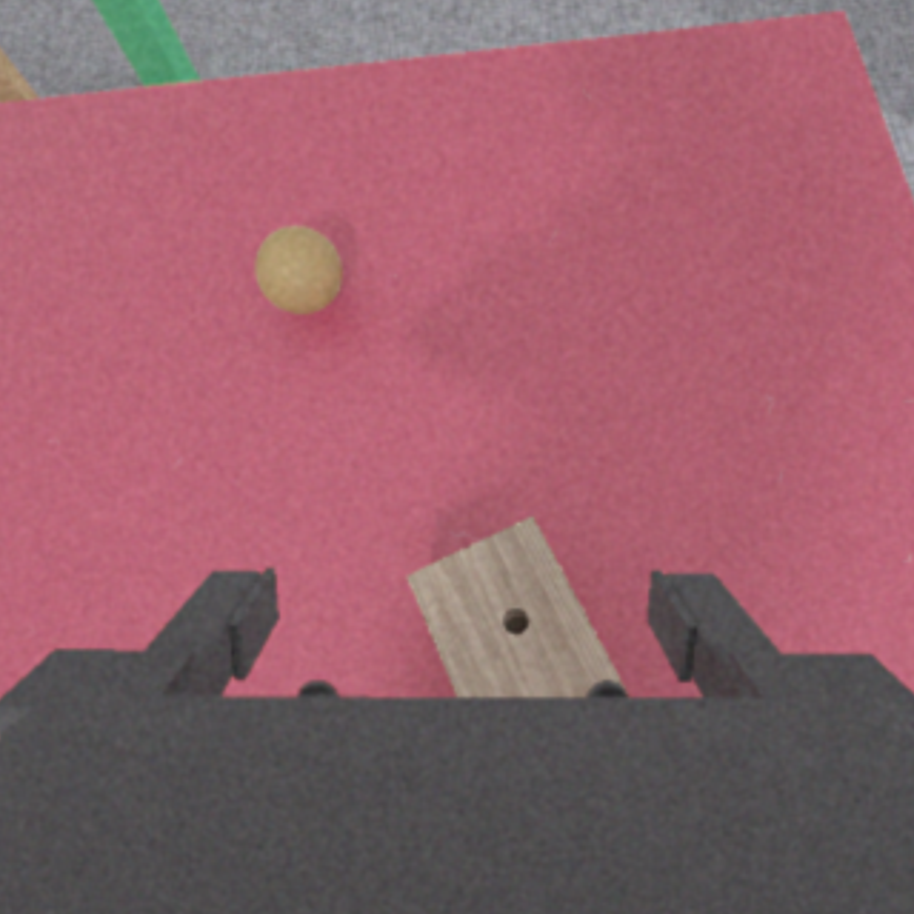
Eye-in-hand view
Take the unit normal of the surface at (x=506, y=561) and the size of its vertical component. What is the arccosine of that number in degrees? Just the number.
0
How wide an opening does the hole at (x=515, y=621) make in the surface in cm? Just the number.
0.9
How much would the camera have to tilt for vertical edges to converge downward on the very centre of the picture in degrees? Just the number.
26
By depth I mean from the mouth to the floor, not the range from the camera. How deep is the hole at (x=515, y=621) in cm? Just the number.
1.5
